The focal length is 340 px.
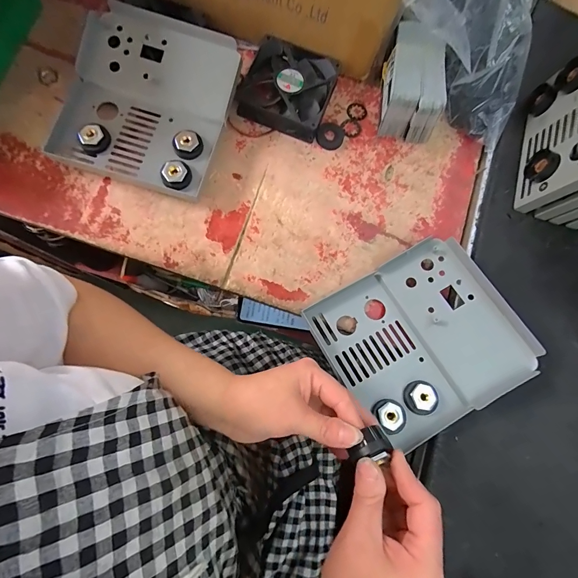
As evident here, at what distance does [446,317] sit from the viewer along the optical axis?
33.3cm

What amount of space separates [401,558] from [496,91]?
438 mm

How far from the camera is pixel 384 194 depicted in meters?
0.38

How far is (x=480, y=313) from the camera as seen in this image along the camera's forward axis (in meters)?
0.33

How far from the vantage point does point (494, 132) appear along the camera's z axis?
385 mm

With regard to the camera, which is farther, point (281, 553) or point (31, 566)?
point (281, 553)

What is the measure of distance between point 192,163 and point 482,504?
429mm

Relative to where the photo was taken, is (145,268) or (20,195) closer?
(20,195)

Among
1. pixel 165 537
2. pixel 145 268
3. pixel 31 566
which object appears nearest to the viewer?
pixel 31 566

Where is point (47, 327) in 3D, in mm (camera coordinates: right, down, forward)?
(-160, 25, 224)

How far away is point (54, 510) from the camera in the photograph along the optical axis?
0.15 metres

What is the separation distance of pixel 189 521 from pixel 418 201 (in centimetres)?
36.5

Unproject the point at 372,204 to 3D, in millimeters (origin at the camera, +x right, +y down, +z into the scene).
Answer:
(93, -94, 377)

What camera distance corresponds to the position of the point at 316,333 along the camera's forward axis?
34.0 cm

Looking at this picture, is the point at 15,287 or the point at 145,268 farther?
the point at 145,268

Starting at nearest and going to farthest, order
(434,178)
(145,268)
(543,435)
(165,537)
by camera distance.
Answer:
1. (165,537)
2. (543,435)
3. (434,178)
4. (145,268)

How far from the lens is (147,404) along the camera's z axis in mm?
209

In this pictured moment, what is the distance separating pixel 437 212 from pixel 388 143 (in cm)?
9.8

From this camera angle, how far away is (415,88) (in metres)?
0.34

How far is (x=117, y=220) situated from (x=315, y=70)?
11.03 inches

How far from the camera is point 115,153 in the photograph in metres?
0.35

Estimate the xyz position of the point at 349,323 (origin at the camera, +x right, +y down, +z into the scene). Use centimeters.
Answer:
(6.2, 3.6, 34.9)

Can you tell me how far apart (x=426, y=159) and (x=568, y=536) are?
1.288ft
